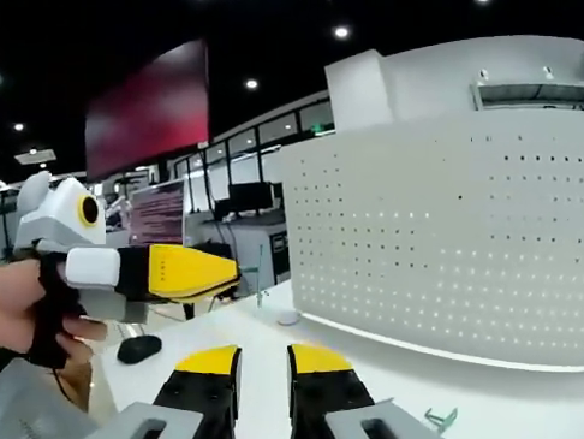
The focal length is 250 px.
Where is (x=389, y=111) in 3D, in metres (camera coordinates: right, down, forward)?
(1.044, -1.123, 2.350)

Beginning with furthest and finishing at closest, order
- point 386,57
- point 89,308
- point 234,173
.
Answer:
point 234,173
point 386,57
point 89,308

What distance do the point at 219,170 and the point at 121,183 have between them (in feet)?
7.497

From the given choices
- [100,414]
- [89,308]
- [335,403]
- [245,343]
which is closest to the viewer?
[335,403]

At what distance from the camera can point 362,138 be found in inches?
15.41

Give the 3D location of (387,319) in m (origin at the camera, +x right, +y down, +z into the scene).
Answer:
(0.173, 0.173, 0.403)

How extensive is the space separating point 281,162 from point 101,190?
5.849 meters

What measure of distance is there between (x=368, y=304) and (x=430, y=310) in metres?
0.119

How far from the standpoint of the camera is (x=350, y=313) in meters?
0.459

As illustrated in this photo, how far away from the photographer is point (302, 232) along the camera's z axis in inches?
20.38

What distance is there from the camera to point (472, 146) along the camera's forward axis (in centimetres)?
27.2

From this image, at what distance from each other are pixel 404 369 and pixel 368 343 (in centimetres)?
10.0

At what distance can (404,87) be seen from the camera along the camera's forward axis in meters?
2.401

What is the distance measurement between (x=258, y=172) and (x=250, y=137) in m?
0.746

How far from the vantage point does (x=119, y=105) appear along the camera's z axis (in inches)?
25.89

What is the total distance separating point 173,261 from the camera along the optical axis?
0.395 ft

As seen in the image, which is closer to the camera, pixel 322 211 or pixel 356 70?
pixel 322 211

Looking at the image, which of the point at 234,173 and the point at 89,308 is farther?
the point at 234,173

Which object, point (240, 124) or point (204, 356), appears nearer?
point (204, 356)

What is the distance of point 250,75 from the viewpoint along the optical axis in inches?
135.97

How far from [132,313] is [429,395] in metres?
0.368

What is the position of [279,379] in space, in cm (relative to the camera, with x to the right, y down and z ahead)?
(-1.4, 24.8, 33.9)

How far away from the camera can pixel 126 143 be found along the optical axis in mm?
662
